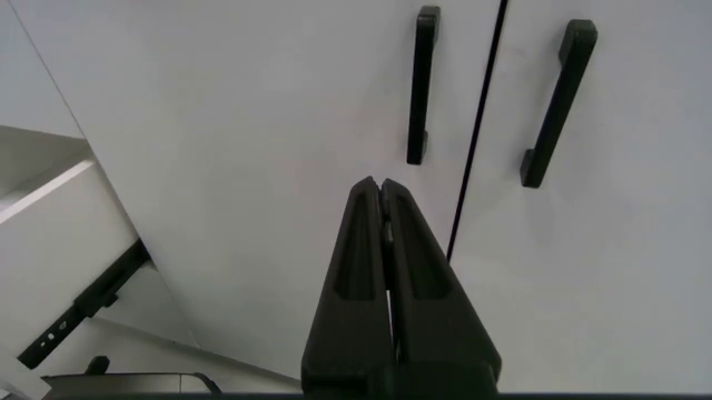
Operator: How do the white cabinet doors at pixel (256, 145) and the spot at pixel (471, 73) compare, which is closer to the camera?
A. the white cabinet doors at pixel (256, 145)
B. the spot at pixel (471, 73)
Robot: B
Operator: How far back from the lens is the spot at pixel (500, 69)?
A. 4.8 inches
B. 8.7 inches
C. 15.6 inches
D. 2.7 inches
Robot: B
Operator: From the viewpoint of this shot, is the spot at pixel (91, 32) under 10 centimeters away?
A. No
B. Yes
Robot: A
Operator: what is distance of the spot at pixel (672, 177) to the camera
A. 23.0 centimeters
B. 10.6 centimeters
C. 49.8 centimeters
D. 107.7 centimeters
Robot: A
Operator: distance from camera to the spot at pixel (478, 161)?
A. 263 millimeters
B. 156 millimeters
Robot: A
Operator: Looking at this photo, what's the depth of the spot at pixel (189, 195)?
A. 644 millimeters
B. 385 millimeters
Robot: B
